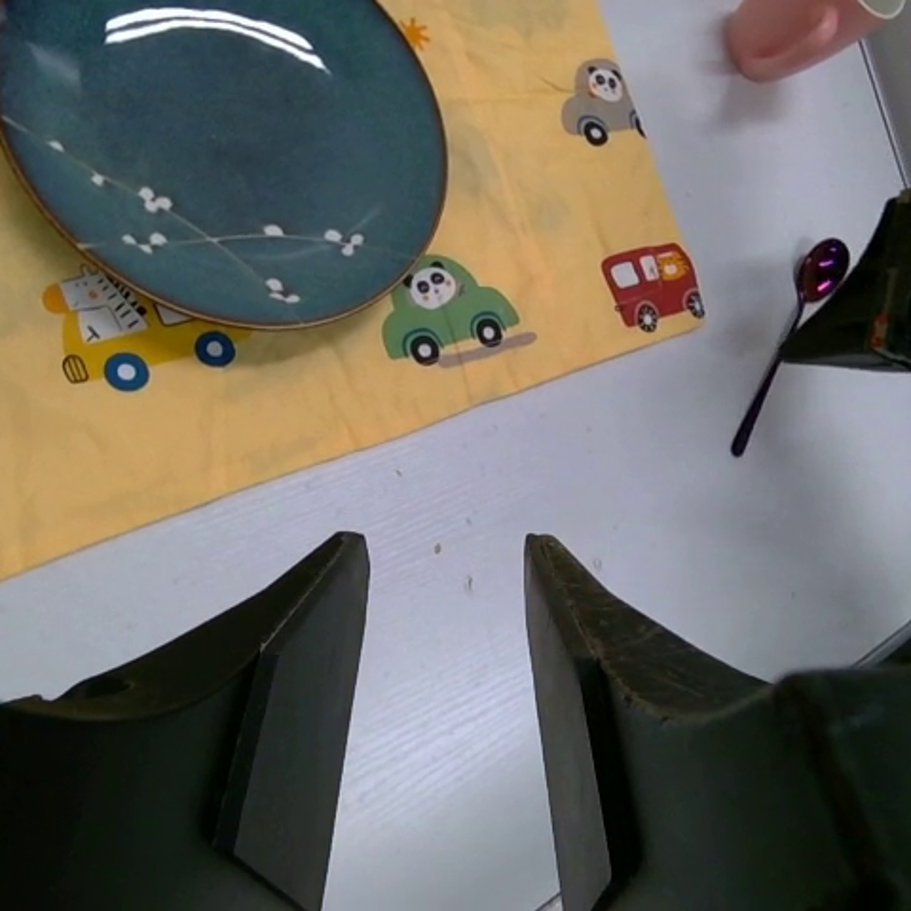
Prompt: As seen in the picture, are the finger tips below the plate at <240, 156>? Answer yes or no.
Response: yes

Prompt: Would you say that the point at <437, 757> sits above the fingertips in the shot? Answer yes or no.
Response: no

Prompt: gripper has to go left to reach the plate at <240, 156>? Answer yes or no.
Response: yes

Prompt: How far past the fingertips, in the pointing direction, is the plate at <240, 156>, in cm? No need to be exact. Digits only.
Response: 27

